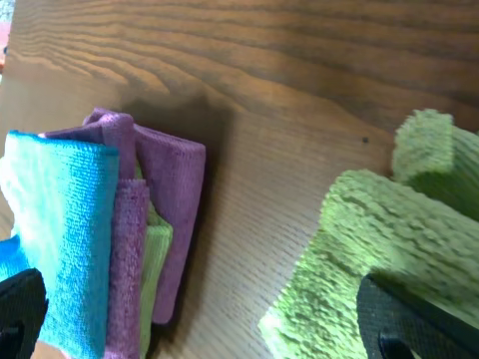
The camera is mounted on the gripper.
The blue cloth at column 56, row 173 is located 119mm from the end effector's fingertips.
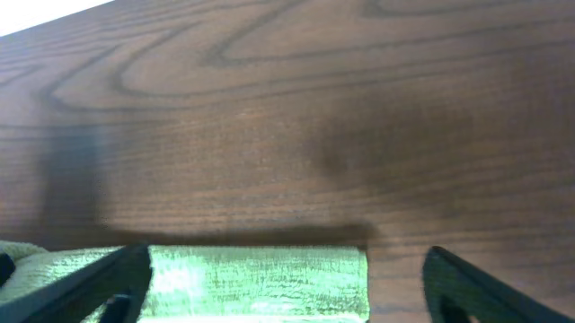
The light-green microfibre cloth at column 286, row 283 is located 84mm from the end effector's fingertips.
